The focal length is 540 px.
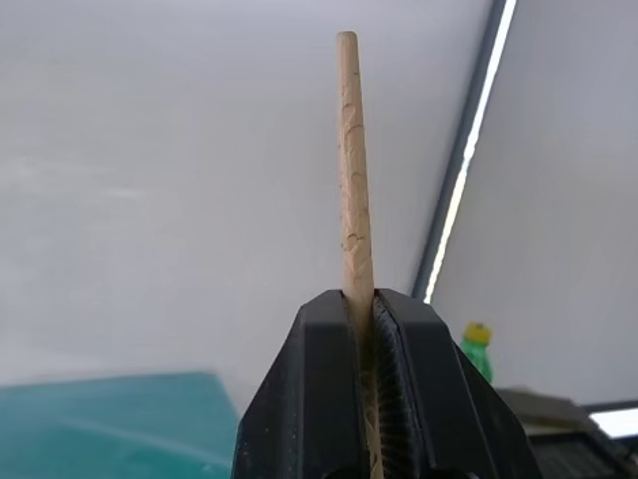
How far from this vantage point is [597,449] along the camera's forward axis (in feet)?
2.18

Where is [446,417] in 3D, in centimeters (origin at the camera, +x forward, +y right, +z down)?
(6.2, 1.5, 2.1)

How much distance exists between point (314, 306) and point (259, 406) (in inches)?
0.82

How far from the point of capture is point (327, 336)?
0.07 metres

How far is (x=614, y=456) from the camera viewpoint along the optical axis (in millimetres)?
654

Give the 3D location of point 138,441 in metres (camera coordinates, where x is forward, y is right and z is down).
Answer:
(0.402, -0.139, 0.156)

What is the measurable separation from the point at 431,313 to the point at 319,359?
21 mm

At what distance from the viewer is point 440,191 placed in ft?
3.09

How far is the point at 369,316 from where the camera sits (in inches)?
3.56

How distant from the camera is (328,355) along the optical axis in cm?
7.0

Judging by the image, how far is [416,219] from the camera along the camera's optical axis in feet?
3.09

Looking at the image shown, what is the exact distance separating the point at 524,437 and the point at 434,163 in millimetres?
883

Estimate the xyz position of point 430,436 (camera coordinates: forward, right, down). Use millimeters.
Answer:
(60, 13, 22)

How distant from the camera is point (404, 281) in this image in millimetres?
982

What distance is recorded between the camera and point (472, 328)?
2.153ft
